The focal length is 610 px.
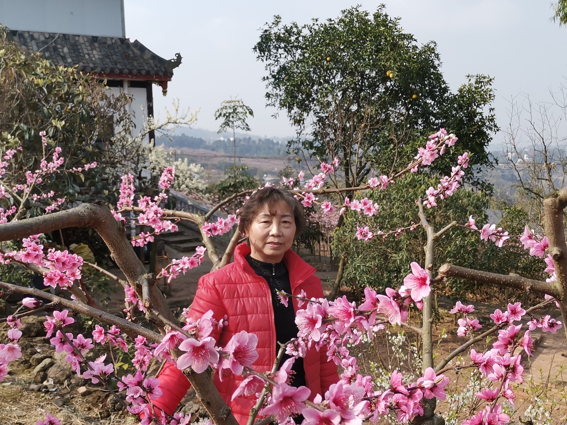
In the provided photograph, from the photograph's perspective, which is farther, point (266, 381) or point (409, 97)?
point (409, 97)

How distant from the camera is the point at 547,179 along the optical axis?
7.33 metres

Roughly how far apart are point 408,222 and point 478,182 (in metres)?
5.19

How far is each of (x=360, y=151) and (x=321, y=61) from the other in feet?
6.05

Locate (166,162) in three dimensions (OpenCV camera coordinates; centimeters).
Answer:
(-187, -79, 980)

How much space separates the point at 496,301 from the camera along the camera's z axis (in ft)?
25.7

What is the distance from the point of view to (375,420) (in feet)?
5.83

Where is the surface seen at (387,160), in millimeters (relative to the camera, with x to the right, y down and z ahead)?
(1790, -886, 10480)

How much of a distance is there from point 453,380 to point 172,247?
6.99 meters

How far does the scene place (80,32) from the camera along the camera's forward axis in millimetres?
12075

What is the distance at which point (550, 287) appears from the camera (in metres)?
1.21

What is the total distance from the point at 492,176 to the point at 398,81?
8.48 feet

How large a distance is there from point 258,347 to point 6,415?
3076mm

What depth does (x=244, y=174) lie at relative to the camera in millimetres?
13017

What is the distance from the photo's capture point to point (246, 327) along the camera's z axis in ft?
7.35

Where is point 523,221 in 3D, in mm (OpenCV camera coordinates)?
(3278, 117, 8232)

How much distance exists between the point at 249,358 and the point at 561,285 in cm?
66

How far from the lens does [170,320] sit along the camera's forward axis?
1.29m

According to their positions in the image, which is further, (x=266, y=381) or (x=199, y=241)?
(x=199, y=241)

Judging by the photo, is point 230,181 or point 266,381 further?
point 230,181

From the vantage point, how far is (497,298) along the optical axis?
7696mm

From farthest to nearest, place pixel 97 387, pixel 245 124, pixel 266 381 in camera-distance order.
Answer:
pixel 245 124 → pixel 97 387 → pixel 266 381

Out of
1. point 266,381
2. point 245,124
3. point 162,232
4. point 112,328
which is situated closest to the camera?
point 266,381
